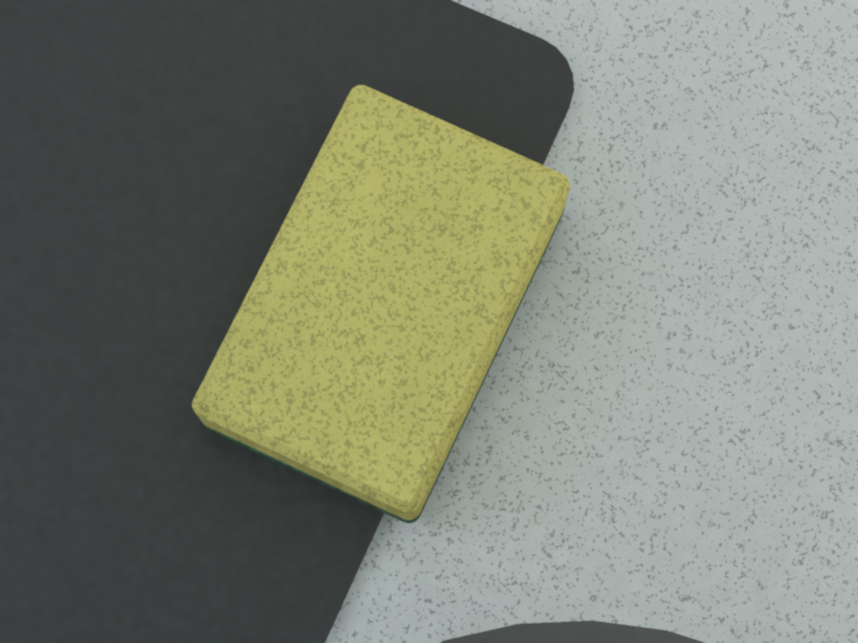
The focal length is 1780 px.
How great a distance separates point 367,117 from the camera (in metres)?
0.413

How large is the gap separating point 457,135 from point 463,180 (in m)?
0.011

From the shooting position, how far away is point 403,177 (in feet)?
1.344

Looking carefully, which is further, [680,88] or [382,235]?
[680,88]

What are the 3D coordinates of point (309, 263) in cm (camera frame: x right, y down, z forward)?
(-2.7, -1.3, 40.5)

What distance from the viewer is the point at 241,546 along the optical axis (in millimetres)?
415

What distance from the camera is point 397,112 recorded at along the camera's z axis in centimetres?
41.3

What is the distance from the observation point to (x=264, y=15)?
0.444 metres

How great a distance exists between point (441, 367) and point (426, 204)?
3.8cm

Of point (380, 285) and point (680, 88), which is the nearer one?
point (380, 285)

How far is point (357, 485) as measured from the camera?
15.54 inches

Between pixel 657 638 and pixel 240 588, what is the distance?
24.2 centimetres

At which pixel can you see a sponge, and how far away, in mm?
(382, 303), 403 mm

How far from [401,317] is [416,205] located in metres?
0.026

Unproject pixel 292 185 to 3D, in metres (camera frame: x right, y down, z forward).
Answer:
(-0.033, -0.033, 0.434)

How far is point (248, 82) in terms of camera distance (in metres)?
0.440

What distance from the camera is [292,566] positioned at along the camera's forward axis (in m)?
0.414
